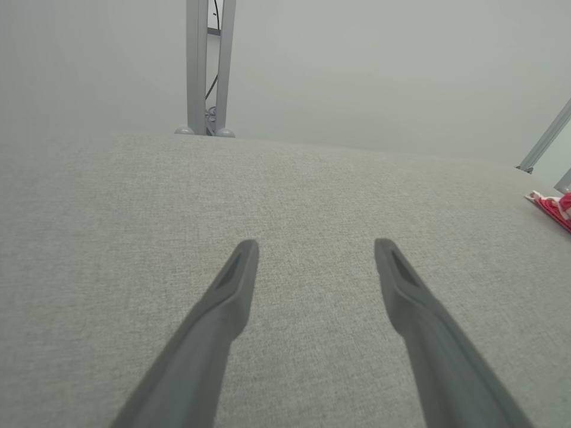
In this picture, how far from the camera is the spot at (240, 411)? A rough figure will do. 0.13 m.
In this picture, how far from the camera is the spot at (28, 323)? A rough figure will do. 0.14 m.
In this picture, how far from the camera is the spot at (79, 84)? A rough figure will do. 0.50 m.
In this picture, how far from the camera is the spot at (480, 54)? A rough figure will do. 0.58 m.
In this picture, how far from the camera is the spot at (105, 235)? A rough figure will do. 0.19 m.
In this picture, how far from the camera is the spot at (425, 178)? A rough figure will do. 0.35 m.
